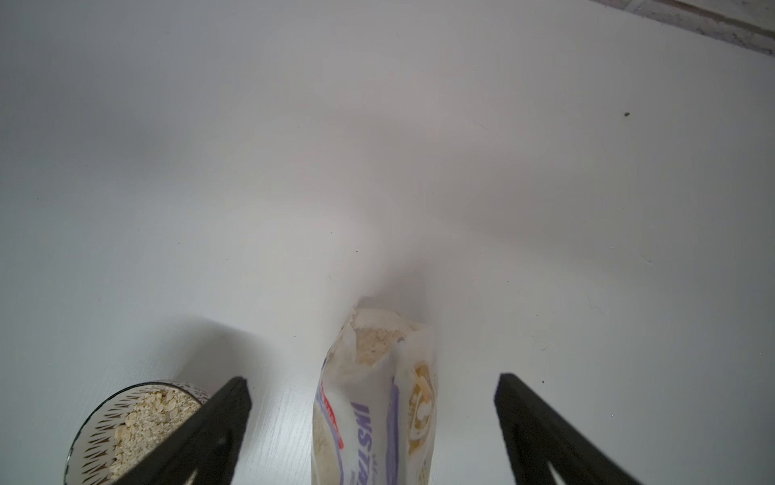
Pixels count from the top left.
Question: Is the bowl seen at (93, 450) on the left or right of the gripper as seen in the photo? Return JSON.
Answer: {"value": "left"}

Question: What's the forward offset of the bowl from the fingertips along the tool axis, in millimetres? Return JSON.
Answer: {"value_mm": 58}

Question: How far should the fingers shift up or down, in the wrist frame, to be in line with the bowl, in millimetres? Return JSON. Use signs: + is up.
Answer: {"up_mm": -148}

